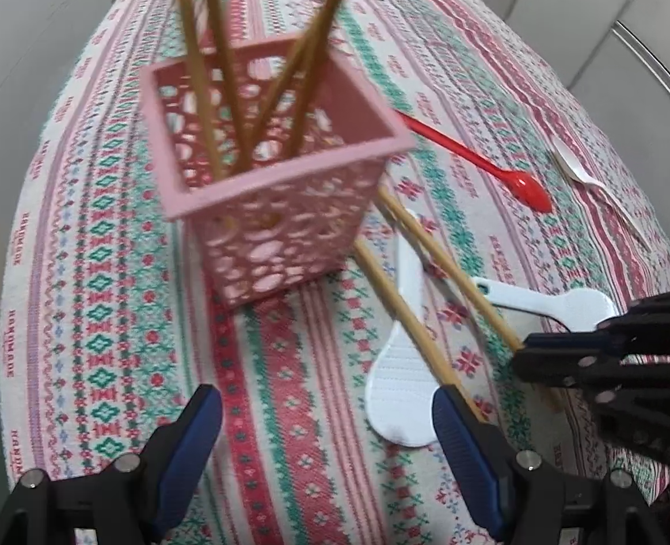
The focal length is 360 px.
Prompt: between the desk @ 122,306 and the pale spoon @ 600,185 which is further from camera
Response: The pale spoon is the farther one.

